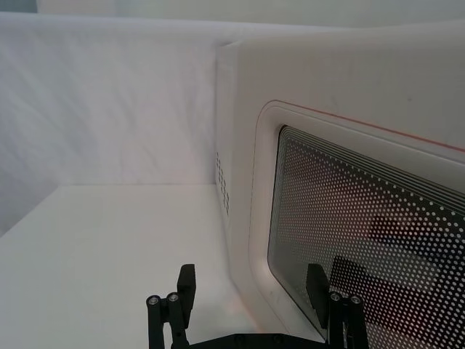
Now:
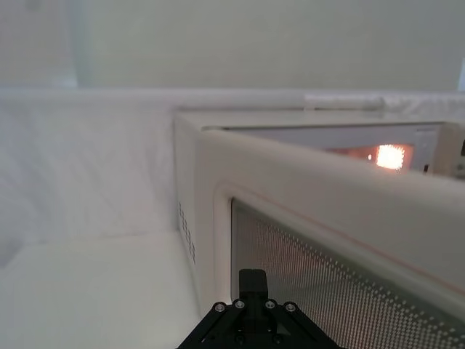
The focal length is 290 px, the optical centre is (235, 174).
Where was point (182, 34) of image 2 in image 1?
out of view
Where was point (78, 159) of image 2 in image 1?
[112, 96]
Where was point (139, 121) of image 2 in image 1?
[178, 56]
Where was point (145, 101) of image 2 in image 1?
[186, 33]
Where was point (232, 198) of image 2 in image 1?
[282, 126]
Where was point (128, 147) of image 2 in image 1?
[166, 87]
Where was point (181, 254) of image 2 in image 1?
[214, 209]
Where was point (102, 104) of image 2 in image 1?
[139, 34]
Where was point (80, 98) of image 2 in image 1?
[115, 26]
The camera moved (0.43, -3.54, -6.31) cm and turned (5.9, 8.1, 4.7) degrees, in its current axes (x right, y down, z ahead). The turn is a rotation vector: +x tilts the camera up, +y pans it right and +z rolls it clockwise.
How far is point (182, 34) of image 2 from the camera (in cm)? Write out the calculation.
Match in image 1: out of view, so can't triangulate
Depth by eye ≈ 61.7 cm
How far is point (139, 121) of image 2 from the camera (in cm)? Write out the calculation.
Match in image 1: (178, 56)
Lens distortion: small
Without the rotation = (178, 56) rotated by (-5.9, -8.1, -4.7) degrees = (128, 92)
Parallax in y = 92 − 121 = -29 px
Pixels from centre = 92 − 174 = -82 px
Depth = (focal length × move down − pixels from centre × move ahead) ÷ parallax = (290 × (-3.54) − (-82) × (-6.31)) ÷ (-29) = (-1026.6 − 517.42) ÷ (-29) = -1544.02 ÷ (-29) = 53.2 cm
